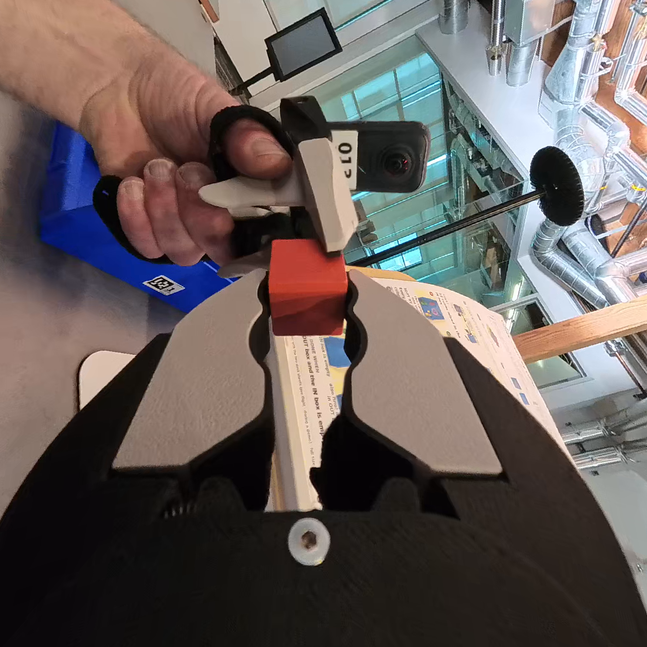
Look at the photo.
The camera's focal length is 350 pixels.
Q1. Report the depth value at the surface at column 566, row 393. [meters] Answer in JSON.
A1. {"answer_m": 3.545}

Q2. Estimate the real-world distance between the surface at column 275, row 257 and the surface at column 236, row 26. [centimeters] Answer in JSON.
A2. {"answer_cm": 535.7}

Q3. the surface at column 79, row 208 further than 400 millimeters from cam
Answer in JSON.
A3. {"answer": false}

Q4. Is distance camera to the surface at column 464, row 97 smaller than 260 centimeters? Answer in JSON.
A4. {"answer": false}

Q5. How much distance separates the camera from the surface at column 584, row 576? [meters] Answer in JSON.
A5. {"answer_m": 0.054}

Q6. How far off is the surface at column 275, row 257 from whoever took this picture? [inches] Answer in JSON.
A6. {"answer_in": 4.7}

